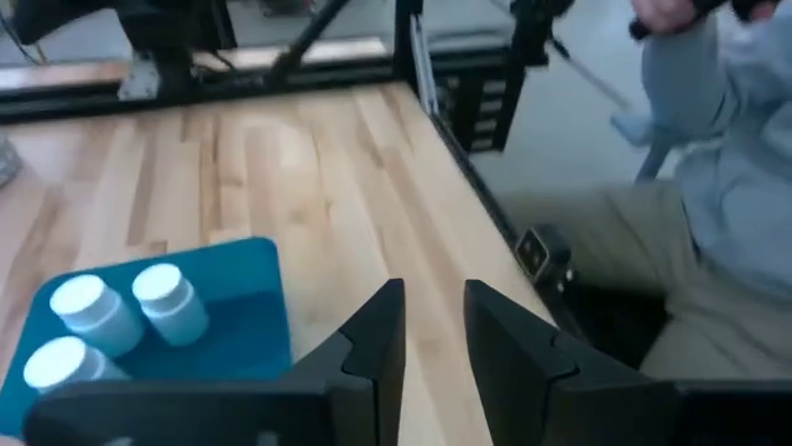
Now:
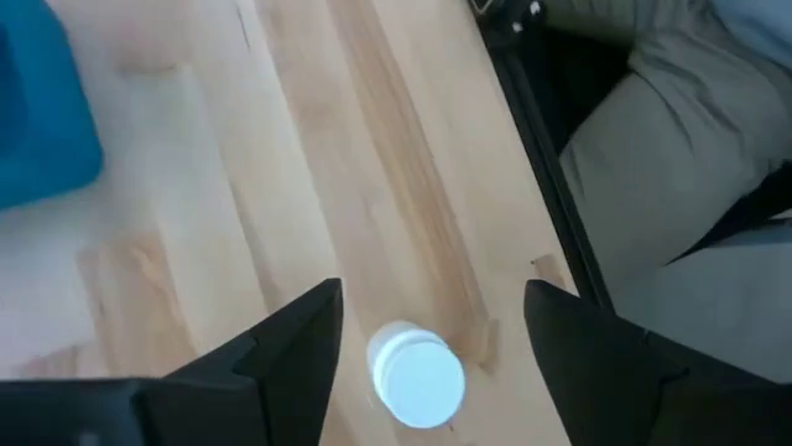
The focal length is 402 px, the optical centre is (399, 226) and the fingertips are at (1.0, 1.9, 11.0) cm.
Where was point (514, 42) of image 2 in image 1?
[560, 297]
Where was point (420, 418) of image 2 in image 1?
out of view
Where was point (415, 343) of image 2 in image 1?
out of view
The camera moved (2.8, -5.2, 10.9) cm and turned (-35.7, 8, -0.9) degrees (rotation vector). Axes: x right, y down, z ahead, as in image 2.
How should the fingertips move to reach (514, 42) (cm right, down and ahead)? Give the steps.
Match in image 1: (560, 297)
Lens distortion: small
With the camera's turn undone = (560, 297) rotated by (35.7, -8, 0.9) degrees = (508, 37)
Disparity in x = 508 − 514 = -6 px, too small to triangulate
Estimated depth ≈ 30.2 cm
Right of the camera = (x − centre x) × depth ÷ focal length = (514 − 399) × 30.2 ÷ 402 = 8.6 cm
Down from the camera = (y − centre y) × depth ÷ focal length = (42 − 226) × 30.2 ÷ 402 = -13.8 cm
From the fingertips = (right, down, depth) − fingertips = (8.6, -13.8, 30.2) − (1.0, 1.9, 11.0) = (7.6, -15.7, 19.2) cm
Between the fingers? no
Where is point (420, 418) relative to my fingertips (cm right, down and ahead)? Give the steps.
Match in image 1: out of view, so can't triangulate
Estimated depth ≈ 17.7 cm
Right of the camera = (x − centre x) × depth ÷ focal length = (420 − 399) × 17.7 ÷ 402 = 0.9 cm
Down from the camera = (y − centre y) × depth ÷ focal length = (418 − 226) × 17.7 ÷ 402 = 8.5 cm
From the fingertips = (right, down, depth) − fingertips = (0.9, 8.5, 17.7) − (1.0, 1.9, 11.0) = (-0.1, 6.6, 6.7) cm
Between the fingers? no
